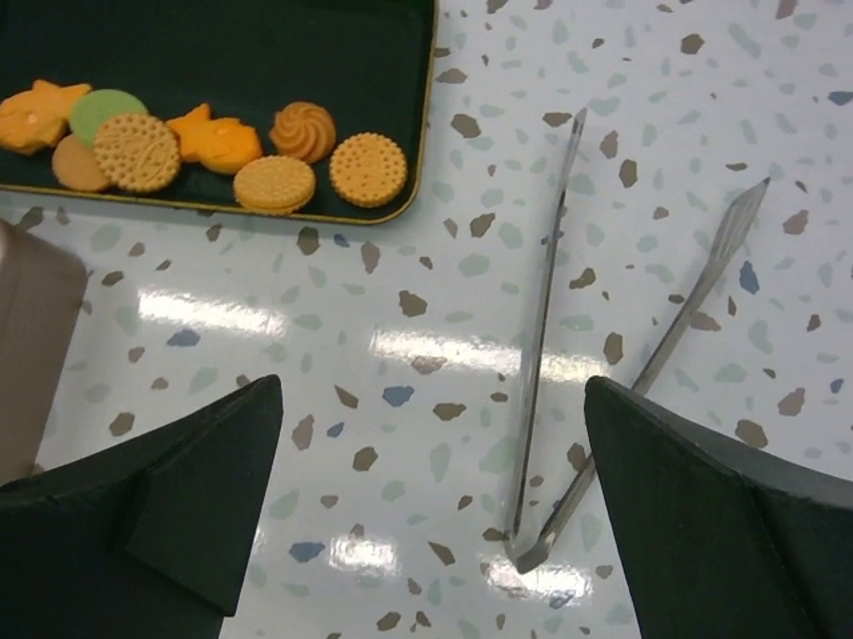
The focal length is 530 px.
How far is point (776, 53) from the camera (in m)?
0.368
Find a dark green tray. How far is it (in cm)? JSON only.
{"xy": [400, 80], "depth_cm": 35.2}
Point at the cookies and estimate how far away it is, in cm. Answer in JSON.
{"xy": [200, 140], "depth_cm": 32.2}
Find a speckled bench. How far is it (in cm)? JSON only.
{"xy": [400, 333], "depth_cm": 32.3}
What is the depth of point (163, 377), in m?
0.314
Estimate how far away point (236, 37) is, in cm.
35.4
